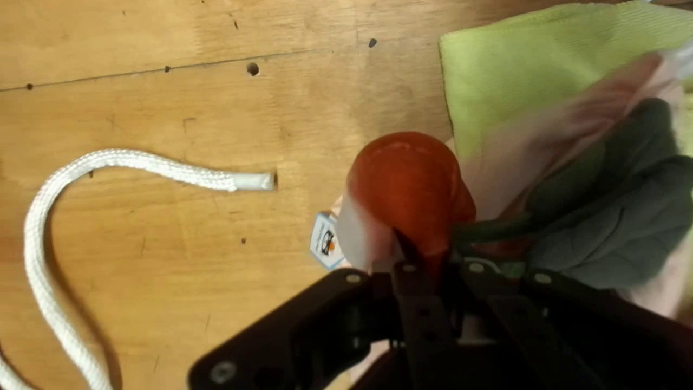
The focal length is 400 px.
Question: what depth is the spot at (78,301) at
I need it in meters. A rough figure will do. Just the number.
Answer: 0.36

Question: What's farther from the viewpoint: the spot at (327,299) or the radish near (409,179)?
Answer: radish near (409,179)

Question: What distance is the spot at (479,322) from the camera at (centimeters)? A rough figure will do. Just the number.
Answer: 11

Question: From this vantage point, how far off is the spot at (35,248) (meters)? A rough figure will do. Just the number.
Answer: 0.34

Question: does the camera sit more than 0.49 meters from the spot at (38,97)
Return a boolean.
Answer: False

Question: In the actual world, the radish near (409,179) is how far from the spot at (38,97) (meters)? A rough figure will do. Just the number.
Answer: 0.35

